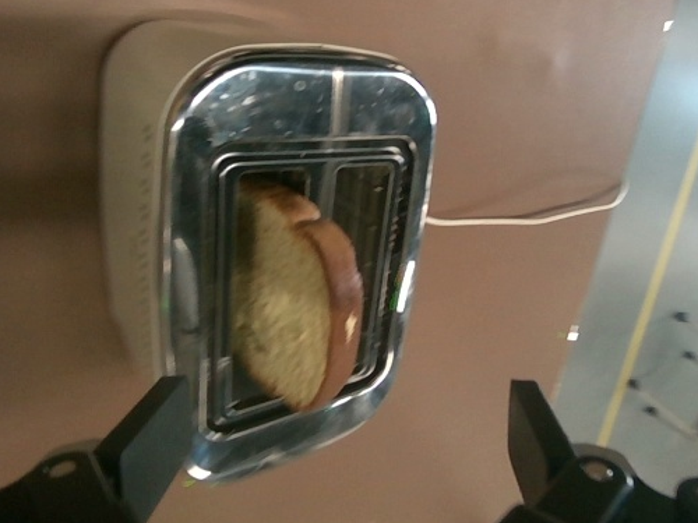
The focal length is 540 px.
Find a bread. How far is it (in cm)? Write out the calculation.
Pixel: (296, 286)
Edge pixels: (297, 194), (297, 409)
Size in the image = 409 - 194 = 215 px
Real size ~ 10.8 cm
Depth = focal length * real size / size in the image = 540 * 10.8 / 215 = 27.1 cm
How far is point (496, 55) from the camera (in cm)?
56.4
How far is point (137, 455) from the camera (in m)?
0.117
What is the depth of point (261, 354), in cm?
28.6
